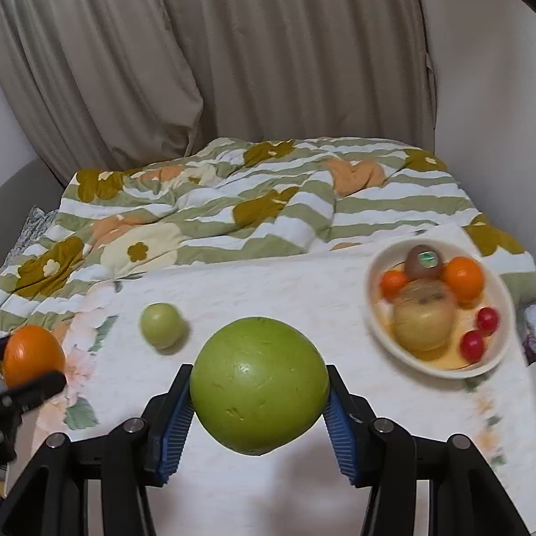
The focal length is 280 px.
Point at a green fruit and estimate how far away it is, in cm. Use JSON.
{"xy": [259, 377], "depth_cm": 8.4}
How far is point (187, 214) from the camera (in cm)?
85.4
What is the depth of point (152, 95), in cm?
93.5
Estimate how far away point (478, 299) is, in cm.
26.7
